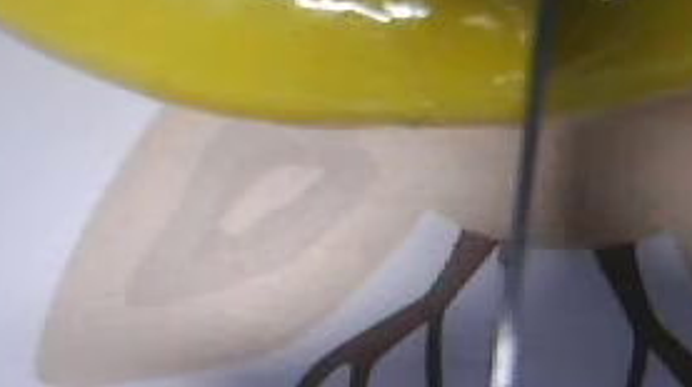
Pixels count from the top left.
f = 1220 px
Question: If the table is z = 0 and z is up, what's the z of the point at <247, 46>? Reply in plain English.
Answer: The point at <247, 46> is 3.0 cm above the table.

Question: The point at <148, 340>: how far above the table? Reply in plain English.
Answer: Measured up from the table, the point at <148, 340> is at 0.0 cm.

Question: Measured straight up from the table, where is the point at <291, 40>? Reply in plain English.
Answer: The point at <291, 40> is 3.1 cm above the table.

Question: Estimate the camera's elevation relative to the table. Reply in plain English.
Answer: The lens's height over the table is 16.9 cm.

